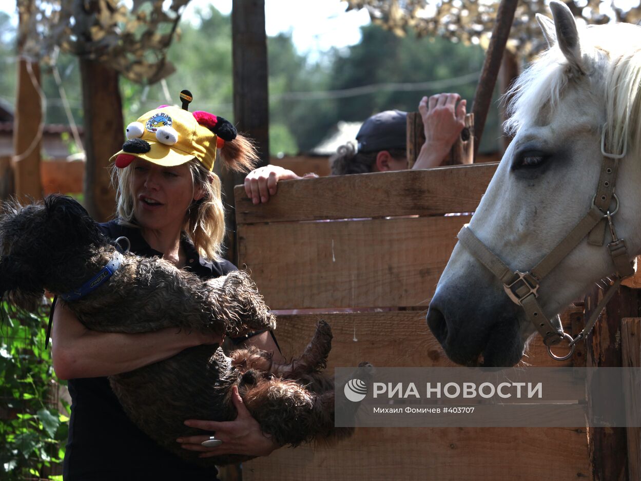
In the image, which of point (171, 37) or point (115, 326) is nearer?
point (115, 326)

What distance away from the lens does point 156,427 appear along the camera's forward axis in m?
2.08

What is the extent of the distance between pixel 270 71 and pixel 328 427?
181ft

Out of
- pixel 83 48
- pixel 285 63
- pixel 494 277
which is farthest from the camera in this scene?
pixel 285 63

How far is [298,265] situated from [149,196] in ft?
2.40

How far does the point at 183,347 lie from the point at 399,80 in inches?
1502

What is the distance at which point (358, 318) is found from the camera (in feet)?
8.65

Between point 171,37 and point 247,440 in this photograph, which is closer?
point 247,440

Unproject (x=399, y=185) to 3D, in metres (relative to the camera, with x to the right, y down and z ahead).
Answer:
(0.31, -0.22, 2.62)

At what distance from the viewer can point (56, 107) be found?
44.3m

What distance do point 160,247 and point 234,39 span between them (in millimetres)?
1847

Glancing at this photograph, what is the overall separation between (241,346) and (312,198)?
708mm

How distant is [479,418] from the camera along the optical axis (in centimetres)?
242

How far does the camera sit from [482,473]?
2.42m

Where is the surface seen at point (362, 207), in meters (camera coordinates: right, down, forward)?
(0.17, -0.13, 2.70)

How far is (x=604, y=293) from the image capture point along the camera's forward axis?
228cm

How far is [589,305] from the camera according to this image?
232 cm

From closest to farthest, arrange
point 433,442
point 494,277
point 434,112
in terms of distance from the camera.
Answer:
point 494,277
point 433,442
point 434,112

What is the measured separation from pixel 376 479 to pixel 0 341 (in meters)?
2.32

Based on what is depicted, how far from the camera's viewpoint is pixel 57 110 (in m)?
44.2

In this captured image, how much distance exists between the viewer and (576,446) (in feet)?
7.46

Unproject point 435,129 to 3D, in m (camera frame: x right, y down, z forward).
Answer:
(0.55, -0.53, 3.16)
